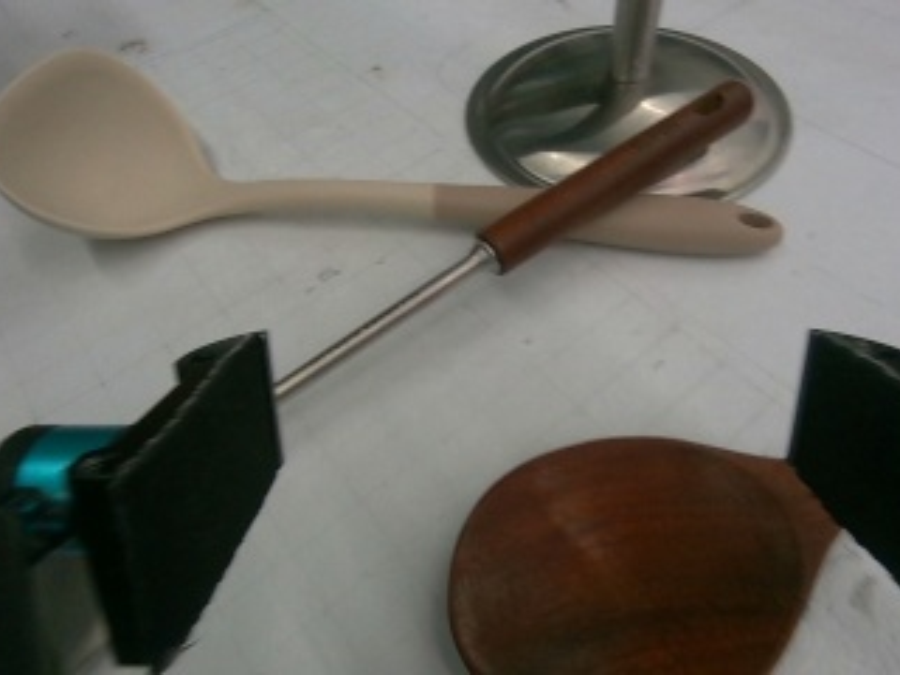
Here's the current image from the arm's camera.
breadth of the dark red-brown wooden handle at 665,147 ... 0.017m
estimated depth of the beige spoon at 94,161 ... 0.256m
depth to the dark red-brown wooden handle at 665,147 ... 0.219m
